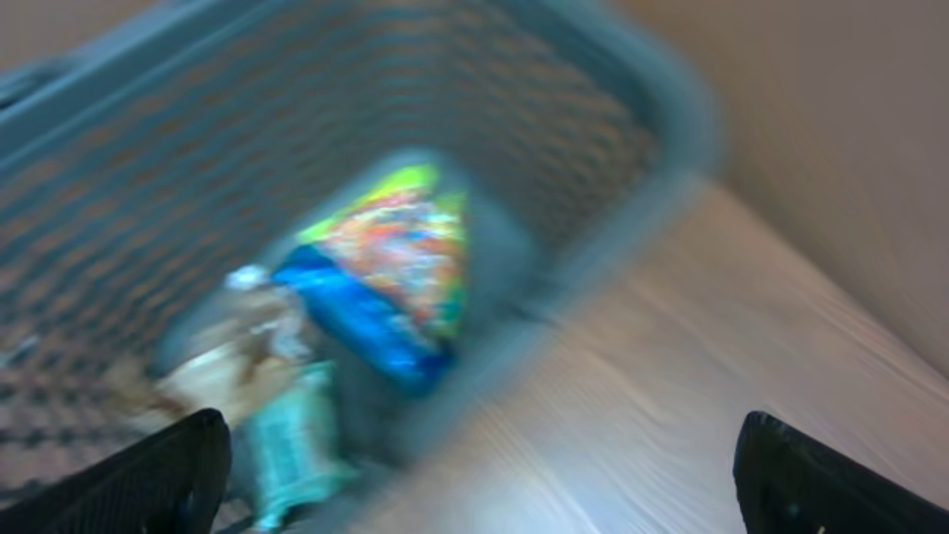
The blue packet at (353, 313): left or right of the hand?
Going by the photo, left.
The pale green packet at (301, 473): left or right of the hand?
Going by the photo, left.
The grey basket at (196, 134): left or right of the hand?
Going by the photo, left.
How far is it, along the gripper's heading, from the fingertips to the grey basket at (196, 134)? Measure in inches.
Still 11.2 in.
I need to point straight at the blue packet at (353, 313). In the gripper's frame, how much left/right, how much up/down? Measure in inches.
In the gripper's frame, pointing the fingers straight at the blue packet at (353, 313) calls for a shift of 4.5 in left and 6.3 in down.
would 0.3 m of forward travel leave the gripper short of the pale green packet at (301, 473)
no
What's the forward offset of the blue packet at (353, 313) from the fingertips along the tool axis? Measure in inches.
The blue packet at (353, 313) is 12.2 in ahead.
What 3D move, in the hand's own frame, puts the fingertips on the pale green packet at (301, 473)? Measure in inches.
It's 5.6 in left, 9.9 in down and 8.1 in forward in the gripper's frame.
